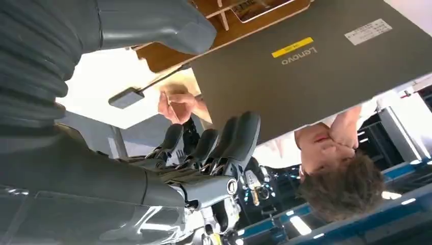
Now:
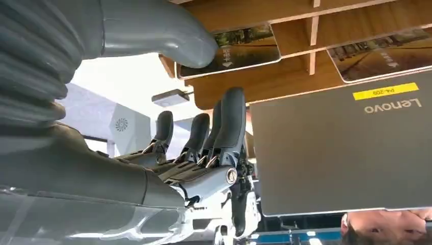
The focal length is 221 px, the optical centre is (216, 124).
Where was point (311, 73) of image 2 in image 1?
[226, 29]
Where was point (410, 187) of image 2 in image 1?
[321, 105]
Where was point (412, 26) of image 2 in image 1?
out of view
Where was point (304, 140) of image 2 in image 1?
[244, 95]
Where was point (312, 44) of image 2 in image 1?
[219, 5]
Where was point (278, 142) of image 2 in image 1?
[226, 102]
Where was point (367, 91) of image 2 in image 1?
[280, 50]
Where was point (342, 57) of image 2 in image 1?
[240, 10]
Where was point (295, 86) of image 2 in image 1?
[218, 40]
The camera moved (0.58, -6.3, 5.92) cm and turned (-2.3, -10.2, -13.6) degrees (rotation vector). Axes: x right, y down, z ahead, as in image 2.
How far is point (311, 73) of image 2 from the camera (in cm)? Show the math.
Same point in image 1: (226, 29)
Lens distortion: small
Corrected for the turn = (226, 29) rotated by (2.3, 10.2, 13.6) degrees = (291, 25)
Parallax in y = 25 - 73 = -48 px
Pixels from centre = 25 - 124 = -99 px
Depth = (focal length · move down - pixels from centre · move ahead) / parallax = (221 · (-6.3) - (-99) · 5.92) / (-48) = (-1392.3 - (-586.08)) / (-48) = -806.22 / (-48) = 16.8 cm
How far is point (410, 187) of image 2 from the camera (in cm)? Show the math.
Same point in image 1: (321, 105)
Lens distortion: small
Corrected for the turn = (321, 105) rotated by (2.3, 10.2, 13.6) degrees = (377, 127)
Parallax in y = 127 - 187 = -60 px
Pixels from centre = 127 - 124 = 3 px
Depth = (focal length · move down - pixels from centre · move ahead) / parallax = (221 · (-6.3) - 3 · 5.92) / (-60) = (-1392.3 - 17.76) / (-60) = -1410.06 / (-60) = 23.5 cm
